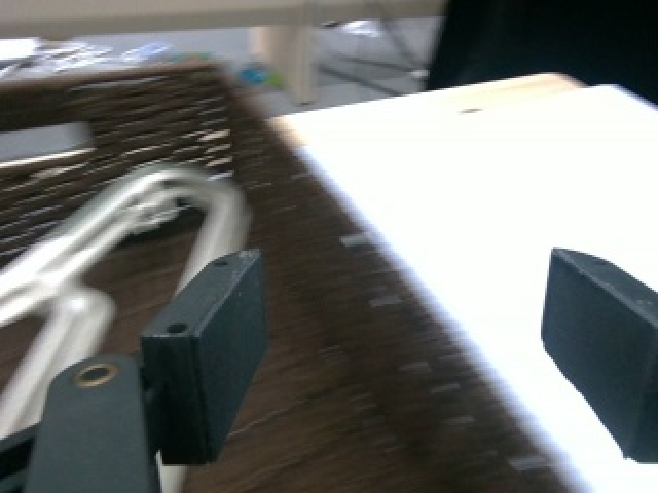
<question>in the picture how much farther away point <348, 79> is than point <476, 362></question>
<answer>Point <348, 79> is farther by 187.2 centimeters.</answer>
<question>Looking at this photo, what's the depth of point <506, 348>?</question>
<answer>It's roughly 29.1 centimeters from the lens.</answer>
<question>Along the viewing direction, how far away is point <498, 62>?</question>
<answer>141.1 centimeters.</answer>
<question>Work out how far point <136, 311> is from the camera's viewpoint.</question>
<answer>It's about 29.1 centimeters away.</answer>
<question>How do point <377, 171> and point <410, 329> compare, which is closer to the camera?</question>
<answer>Point <410, 329>, it seems.</answer>
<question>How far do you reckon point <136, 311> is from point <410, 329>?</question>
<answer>About 18.7 centimeters apart.</answer>
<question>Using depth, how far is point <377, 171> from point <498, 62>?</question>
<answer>It's about 123.1 centimeters.</answer>
